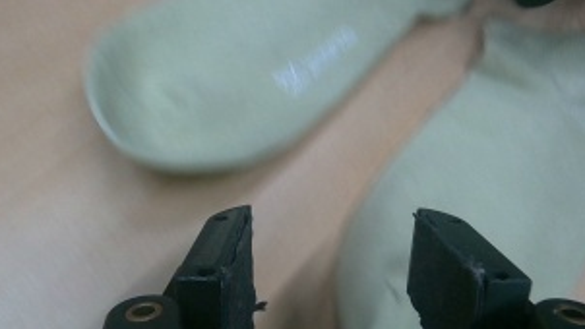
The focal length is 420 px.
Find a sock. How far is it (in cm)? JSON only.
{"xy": [549, 138], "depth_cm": 16.8}
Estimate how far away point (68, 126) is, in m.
0.137
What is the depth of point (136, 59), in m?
0.149
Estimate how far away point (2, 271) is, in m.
0.118
